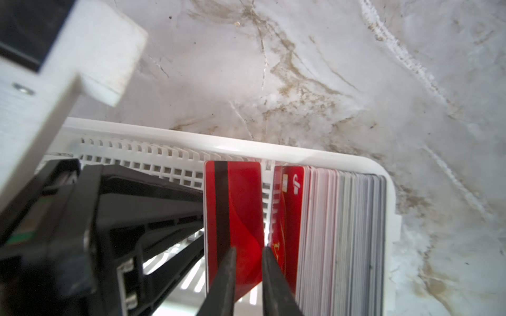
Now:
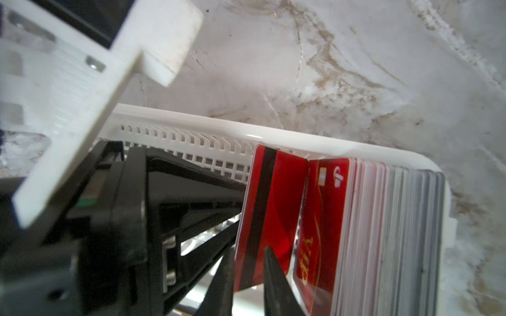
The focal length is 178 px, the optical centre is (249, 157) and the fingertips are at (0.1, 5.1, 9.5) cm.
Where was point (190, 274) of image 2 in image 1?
[154, 293]
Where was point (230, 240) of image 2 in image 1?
[198, 252]
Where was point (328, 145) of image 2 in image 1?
[287, 153]
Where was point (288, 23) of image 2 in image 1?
[252, 32]
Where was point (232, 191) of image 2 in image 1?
[197, 204]
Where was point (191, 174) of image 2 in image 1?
[153, 191]
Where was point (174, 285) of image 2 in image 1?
[136, 308]
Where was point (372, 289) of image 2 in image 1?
[329, 288]
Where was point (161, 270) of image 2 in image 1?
[118, 295]
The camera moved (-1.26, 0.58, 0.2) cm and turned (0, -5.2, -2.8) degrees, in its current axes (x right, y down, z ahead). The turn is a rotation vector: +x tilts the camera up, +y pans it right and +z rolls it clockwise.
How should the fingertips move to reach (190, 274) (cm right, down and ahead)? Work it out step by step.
Match in image 1: (154, 293)
Lens distortion: small
Without the rotation = (154, 293) rotated by (0, 5.2, 2.8) degrees = (168, 283)
Disparity in x = 168 − 190 = -22 px
Pixels from centre = 168 − 249 = -81 px
Depth = (focal length × move right − pixels from centre × move ahead) / disparity = (178 × (-1.26) − (-81) × 0.2) / (-22) = (-224.28 − (-16.2)) / (-22) = -208.08 / (-22) = 9.5 cm
Right of the camera ≈ -3.1 cm
Down from the camera ≈ 5.8 cm
From the fingertips = (right, down, depth) − fingertips = (-3.1, 5.8, 9.5) − (0.1, 5.1, 9.5) = (-3.2, 0.7, 0.0) cm
Between the fingers? maybe
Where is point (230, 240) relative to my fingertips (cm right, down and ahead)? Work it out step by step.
Match in image 1: (198, 252)
Lens distortion: small
Without the rotation = (198, 252) rotated by (0, 5.2, 2.8) degrees = (211, 248)
Disparity in x = 211 − 230 = -19 px
Pixels from centre = 211 − 249 = -38 px
Depth = (focal length × move right − pixels from centre × move ahead) / disparity = (178 × (-1.26) − (-38) × 0.2) / (-19) = (-224.28 − (-7.6)) / (-19) = -216.68 / (-19) = 11.4 cm
Right of the camera ≈ -1.2 cm
Down from the camera ≈ 5.0 cm
From the fingertips = (right, down, depth) − fingertips = (-1.2, 5.0, 11.4) − (0.1, 5.1, 9.5) = (-1.3, -0.1, 1.9) cm
Between the fingers? no
